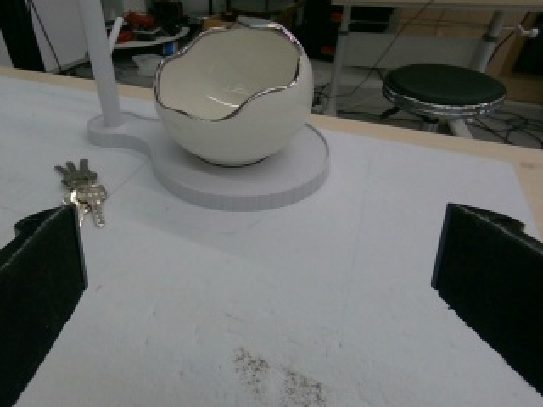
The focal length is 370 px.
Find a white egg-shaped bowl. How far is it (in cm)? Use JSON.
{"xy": [235, 82], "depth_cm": 36.1}
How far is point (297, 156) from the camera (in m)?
0.335
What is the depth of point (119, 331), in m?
0.213
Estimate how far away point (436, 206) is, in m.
0.300
